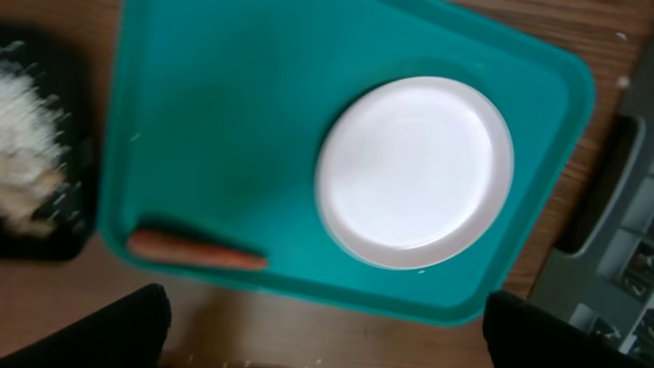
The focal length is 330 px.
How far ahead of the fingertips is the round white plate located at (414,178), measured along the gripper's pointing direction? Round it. The round white plate located at (414,178) lies ahead of the gripper tips, along the gripper axis, by 22cm.
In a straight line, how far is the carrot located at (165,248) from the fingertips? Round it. The carrot located at (165,248) lies roughly 25cm from the fingertips.
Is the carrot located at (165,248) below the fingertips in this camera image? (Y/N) N.
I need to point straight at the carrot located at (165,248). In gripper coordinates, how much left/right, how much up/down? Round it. In the tool frame, pointing the fingers straight at the carrot located at (165,248) calls for a shift of 15cm to the left and 11cm down.
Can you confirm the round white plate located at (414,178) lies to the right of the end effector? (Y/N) Y
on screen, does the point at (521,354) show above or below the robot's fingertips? The point at (521,354) appears below the robot's fingertips in the image.
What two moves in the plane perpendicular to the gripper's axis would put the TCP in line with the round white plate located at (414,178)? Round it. To center the round white plate located at (414,178) on the tool axis, the gripper moves 8cm to the right and 7cm down.
